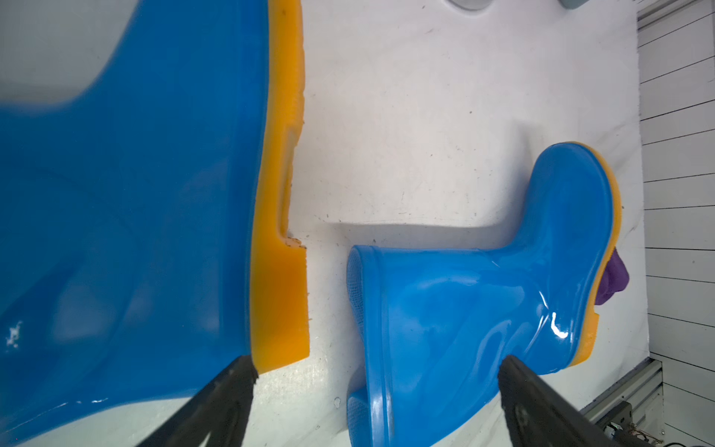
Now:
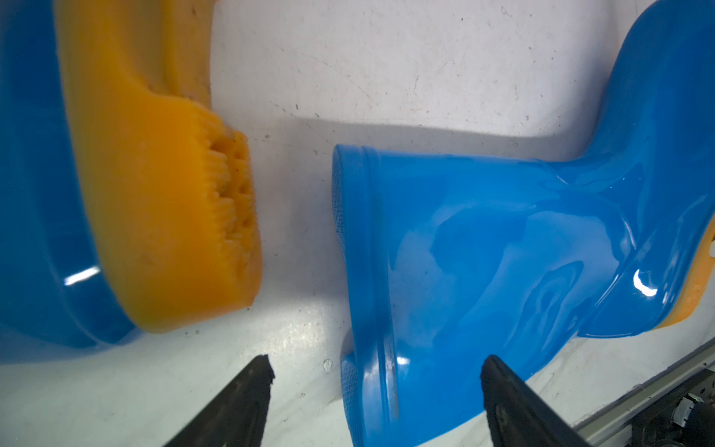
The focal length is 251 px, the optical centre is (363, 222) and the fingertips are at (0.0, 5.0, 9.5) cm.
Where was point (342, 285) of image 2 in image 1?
[350, 339]
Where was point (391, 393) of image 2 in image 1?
[390, 416]
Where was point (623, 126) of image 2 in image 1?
[536, 223]
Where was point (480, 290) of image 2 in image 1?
[446, 341]
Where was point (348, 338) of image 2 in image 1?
[353, 379]
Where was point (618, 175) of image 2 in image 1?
[533, 257]
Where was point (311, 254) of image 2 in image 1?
[331, 316]
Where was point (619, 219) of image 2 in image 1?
[535, 288]
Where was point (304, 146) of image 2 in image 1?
[330, 241]
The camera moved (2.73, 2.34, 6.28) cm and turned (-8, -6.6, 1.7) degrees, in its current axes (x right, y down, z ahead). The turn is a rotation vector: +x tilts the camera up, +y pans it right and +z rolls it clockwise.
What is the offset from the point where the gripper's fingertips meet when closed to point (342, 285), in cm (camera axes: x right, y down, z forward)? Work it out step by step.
Match in image 1: (350, 339)
Lens distortion: small
With the camera's turn undone = (350, 339) rotated by (8, 6.6, -1.7) degrees = (382, 299)
Parallax in x = 382 - 342 = 40 px
Pixels from centre = 382 - 363 = 19 px
Depth = (focal length × move right - pixels from centre × move ahead) / parallax = (251 × 2.73 - 19 × 6.28) / 40 = (685.23 - 119.32) / 40 = 565.91 / 40 = 14.1 cm
Right of the camera ≈ -1.2 cm
Down from the camera ≈ 3.3 cm
From the fingertips = (right, down, depth) - fingertips = (-1.2, 3.3, 14.1) - (0.0, 5.0, 9.5) = (-1.2, -1.7, 4.6) cm
Between the fingers? no
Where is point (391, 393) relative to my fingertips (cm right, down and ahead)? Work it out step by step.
Match in image 1: (390, 416)
Lens distortion: small
With the camera's turn undone = (390, 416) rotated by (8, 6.6, -1.7) degrees = (421, 367)
Parallax in x = 421 - 391 = 30 px
Pixels from centre = 421 - 363 = 58 px
Depth = (focal length × move right - pixels from centre × move ahead) / parallax = (251 × 2.73 - 58 × 6.28) / 30 = (685.23 - 364.24) / 30 = 320.99 / 30 = 10.7 cm
Right of the camera ≈ 1.2 cm
Down from the camera ≈ 6.8 cm
From the fingertips = (right, down, depth) - fingertips = (1.2, 6.8, 10.7) - (0.0, 5.0, 9.5) = (1.2, 1.8, 1.2) cm
Between the fingers? no
